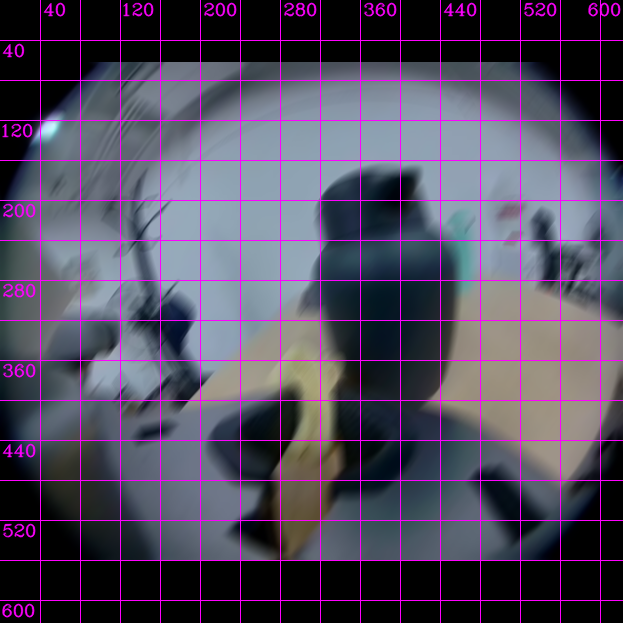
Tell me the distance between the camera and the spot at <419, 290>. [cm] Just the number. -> 7.9
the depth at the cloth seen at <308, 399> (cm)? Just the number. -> 9.2
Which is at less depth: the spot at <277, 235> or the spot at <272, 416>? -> spot at <272, 416>
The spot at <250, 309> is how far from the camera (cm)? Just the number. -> 115.8
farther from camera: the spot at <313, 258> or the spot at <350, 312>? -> spot at <313, 258>
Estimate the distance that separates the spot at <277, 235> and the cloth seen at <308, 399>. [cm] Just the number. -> 103.3
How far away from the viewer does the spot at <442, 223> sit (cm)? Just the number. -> 70.9
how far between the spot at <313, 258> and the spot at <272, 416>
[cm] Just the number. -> 96.9
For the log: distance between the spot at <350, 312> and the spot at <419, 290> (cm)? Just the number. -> 4.7
